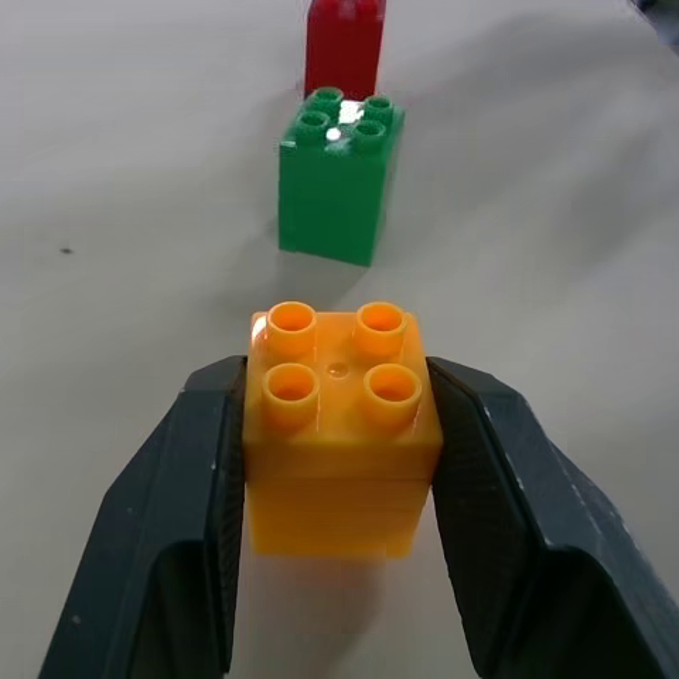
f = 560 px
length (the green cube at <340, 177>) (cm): 4.6
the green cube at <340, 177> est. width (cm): 3.1
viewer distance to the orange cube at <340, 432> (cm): 8.4
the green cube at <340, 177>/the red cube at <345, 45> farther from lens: red cube
